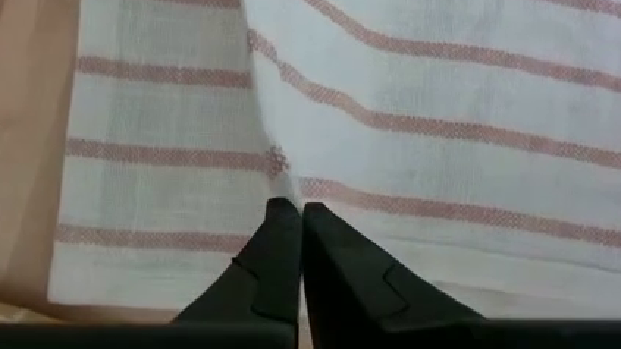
Given the surface at (238, 97) and the surface at (253, 298), return the one closer to the camera. The surface at (253, 298)
Which sits further from the lens, the surface at (532, 343) or the surface at (223, 107)? The surface at (223, 107)
What is the distance between the camera and the surface at (16, 173)? 17.7 cm
Can you tell how far the surface at (441, 194) is from the camera? 19.6 cm
Tell me the distance from the viewpoint to the surface at (2, 101). 17.7 cm
